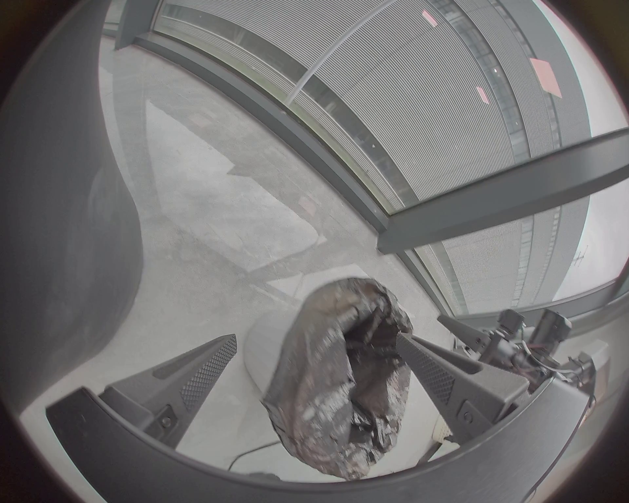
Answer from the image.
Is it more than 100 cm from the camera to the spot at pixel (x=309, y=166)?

No

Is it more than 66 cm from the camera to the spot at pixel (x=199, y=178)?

No

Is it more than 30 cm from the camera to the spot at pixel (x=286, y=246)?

Yes

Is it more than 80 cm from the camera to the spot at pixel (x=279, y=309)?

No

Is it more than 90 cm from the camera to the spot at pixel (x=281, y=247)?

No

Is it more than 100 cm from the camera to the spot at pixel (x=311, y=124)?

No

